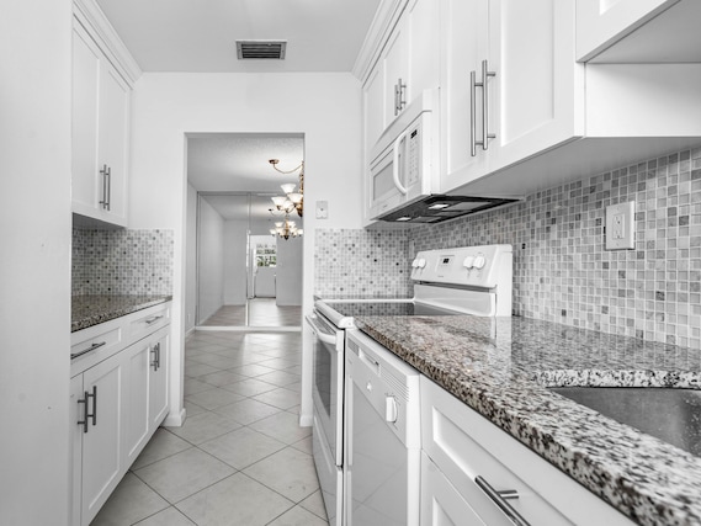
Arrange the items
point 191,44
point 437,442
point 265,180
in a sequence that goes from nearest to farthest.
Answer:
point 437,442 → point 191,44 → point 265,180

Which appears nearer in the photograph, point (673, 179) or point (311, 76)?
point (673, 179)

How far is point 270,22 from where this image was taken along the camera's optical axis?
7.15 feet

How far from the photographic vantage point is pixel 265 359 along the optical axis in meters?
4.59

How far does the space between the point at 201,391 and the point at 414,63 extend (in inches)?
115

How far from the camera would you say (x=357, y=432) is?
4.14ft

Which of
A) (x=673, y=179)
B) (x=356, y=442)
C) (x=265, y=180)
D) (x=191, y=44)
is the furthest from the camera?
(x=265, y=180)

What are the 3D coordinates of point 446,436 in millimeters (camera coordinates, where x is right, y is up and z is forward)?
(169, -306, 732)

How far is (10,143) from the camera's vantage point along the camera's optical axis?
0.69 m

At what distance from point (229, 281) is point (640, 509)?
24.5ft

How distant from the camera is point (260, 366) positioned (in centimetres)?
425

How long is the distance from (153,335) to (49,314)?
1613 millimetres

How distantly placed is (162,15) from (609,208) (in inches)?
88.6

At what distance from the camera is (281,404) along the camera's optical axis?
3.10 meters

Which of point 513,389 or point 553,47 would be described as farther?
point 553,47

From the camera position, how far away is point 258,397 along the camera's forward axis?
3.26 m

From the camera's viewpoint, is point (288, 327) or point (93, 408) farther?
point (288, 327)

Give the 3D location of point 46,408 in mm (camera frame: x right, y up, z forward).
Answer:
(-607, -290, 797)

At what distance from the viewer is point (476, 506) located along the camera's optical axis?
61cm

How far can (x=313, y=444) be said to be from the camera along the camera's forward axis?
2.24 metres

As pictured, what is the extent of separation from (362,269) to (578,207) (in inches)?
63.2

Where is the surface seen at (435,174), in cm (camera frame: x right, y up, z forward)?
(30, 32, 149)

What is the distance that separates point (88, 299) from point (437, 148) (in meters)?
2.10
